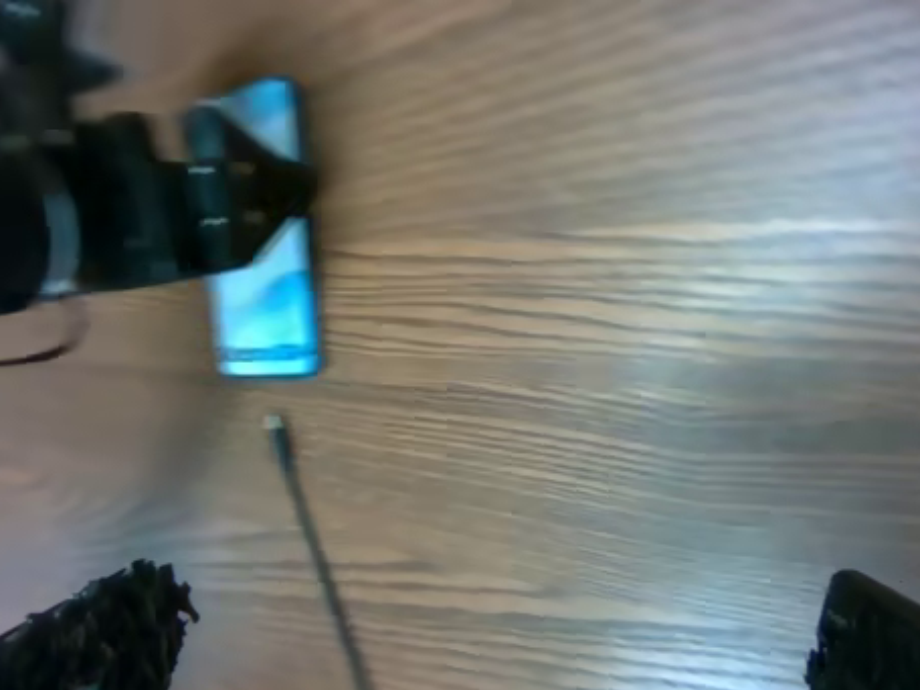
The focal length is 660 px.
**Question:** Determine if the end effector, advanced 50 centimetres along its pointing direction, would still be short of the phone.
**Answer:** No.

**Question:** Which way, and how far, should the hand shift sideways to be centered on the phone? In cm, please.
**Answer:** Left by 13.3 centimetres.

